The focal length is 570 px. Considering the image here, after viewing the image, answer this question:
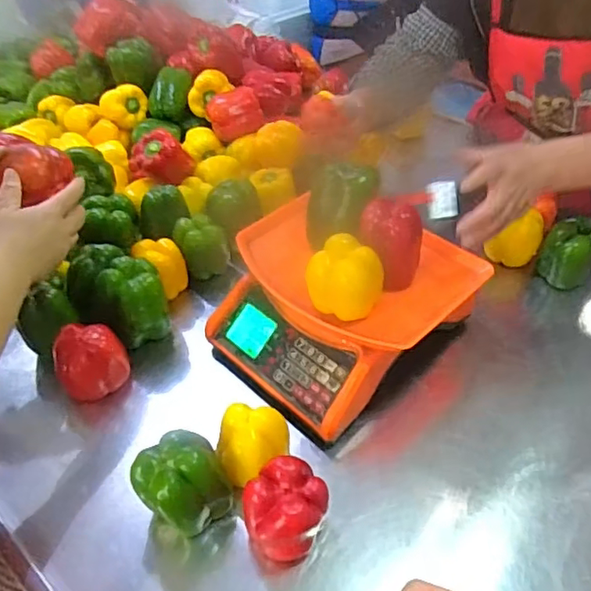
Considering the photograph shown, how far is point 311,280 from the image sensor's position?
2.127 ft

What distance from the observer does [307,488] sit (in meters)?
0.559

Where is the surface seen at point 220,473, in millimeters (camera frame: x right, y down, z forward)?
(-78, 185, 591)

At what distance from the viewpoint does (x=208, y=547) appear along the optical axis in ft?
2.017

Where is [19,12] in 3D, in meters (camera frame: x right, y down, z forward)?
(-0.758, -0.775, 1.561)

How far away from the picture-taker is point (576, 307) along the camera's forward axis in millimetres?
845

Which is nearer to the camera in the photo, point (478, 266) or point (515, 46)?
point (478, 266)

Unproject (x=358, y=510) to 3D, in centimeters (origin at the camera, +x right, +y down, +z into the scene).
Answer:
(6.9, 23.5, 62.1)

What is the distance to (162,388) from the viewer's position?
0.763 meters

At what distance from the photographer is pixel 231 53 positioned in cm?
114.4

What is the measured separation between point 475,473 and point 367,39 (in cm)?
126.5

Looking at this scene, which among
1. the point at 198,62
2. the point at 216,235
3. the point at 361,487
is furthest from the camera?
the point at 198,62

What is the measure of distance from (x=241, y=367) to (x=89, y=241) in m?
0.288

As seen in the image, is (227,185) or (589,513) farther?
(227,185)

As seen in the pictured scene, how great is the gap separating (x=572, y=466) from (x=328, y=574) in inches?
12.18

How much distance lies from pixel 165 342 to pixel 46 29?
49.23 inches

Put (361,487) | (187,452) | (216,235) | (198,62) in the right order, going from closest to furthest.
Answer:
(187,452) < (361,487) < (216,235) < (198,62)

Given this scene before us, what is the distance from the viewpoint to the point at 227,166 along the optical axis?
1.040 metres

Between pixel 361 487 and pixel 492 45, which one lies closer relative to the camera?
pixel 361 487

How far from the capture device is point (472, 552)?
23.25 inches

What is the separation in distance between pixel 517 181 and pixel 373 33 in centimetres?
104.9

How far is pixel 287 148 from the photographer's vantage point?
1008mm

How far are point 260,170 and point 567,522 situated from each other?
0.700 metres
